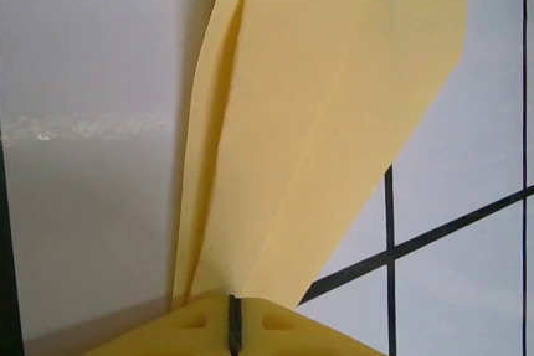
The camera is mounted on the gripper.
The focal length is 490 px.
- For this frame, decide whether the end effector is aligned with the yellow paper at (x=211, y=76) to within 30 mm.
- no
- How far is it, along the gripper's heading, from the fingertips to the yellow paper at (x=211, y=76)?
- 20 mm
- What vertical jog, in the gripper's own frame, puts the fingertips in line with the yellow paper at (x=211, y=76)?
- up 43 mm
